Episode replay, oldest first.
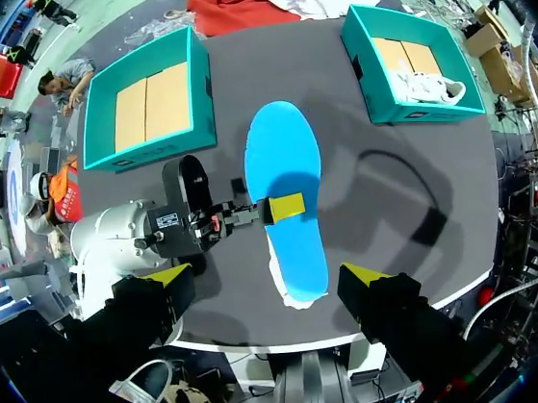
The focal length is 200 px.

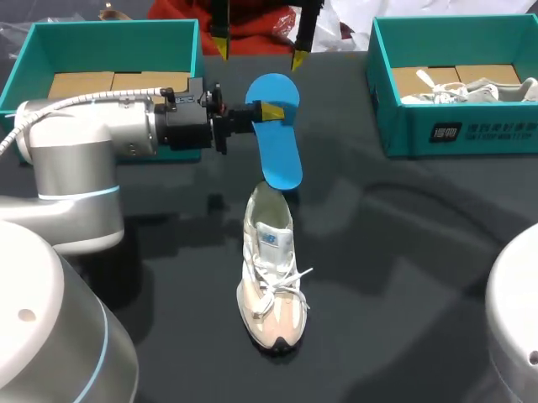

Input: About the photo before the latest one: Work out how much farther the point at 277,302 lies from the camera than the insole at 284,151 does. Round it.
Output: 29 cm
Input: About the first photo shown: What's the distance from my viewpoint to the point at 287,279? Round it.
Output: 24 cm
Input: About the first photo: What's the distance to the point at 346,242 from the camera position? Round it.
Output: 48 cm
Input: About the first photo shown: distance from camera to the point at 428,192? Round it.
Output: 45 cm
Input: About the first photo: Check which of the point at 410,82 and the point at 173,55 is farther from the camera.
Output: the point at 173,55
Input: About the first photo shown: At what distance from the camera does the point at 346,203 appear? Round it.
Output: 47 cm
